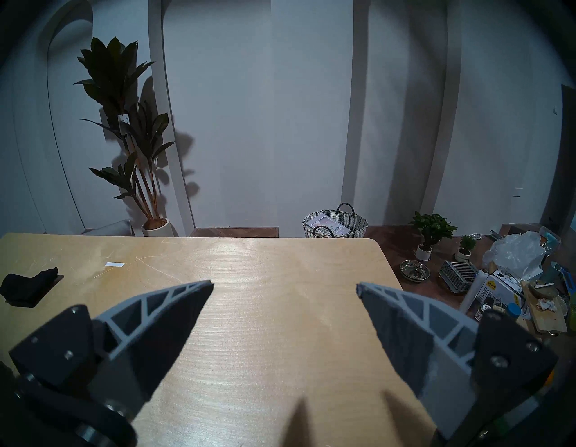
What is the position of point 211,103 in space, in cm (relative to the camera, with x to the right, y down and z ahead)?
(-54.0, -87.6, 154.0)

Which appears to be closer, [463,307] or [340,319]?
[340,319]

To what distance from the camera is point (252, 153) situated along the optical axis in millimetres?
1715

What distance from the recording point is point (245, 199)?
6.266 ft

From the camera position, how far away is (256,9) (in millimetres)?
1231

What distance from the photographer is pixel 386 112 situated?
1.56 m

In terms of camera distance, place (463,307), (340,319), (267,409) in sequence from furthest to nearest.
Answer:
(463,307) > (340,319) > (267,409)

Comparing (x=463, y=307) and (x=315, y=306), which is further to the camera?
(x=463, y=307)

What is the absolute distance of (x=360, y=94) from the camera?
1504 millimetres

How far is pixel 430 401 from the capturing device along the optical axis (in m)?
0.06

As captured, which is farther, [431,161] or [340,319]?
[431,161]

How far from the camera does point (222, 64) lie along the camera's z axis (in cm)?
141.0

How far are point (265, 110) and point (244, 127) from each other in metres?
0.20

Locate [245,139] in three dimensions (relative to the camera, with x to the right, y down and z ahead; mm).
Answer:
(-305, -643, 1663)

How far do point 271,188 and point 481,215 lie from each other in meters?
1.90

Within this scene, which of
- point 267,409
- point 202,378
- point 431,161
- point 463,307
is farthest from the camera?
point 431,161

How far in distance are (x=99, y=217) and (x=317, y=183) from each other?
215.4cm

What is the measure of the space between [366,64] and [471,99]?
80.4 cm

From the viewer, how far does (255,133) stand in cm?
163.8

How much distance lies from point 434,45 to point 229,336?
84.05 inches

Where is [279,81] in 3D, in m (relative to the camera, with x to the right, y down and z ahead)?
(-0.033, -0.888, 1.311)

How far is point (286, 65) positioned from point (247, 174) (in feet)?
2.79

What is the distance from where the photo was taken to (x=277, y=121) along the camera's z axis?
1.43 m
